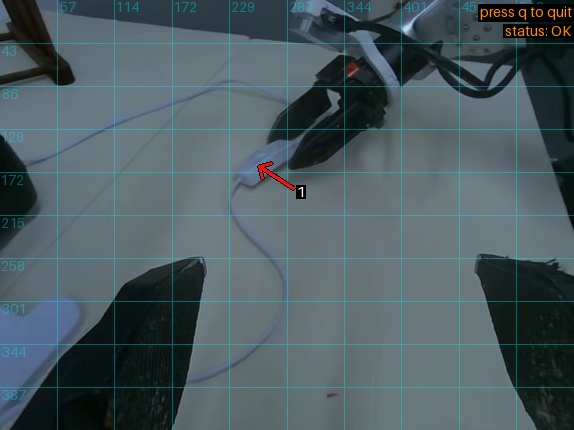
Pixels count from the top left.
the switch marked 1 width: 22 mm
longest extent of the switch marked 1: 75 mm
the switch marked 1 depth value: 338 mm
